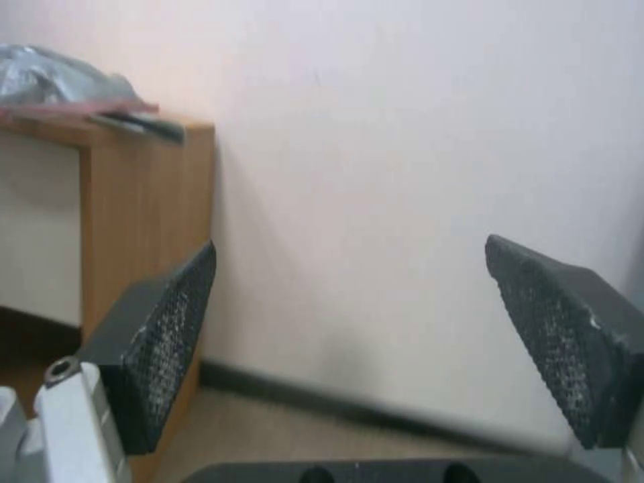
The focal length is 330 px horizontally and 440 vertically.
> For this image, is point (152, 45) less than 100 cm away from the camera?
yes
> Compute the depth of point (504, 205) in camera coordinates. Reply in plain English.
Roughly 64.7 cm.
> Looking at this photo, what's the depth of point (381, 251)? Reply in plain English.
Depth: 67.7 cm.
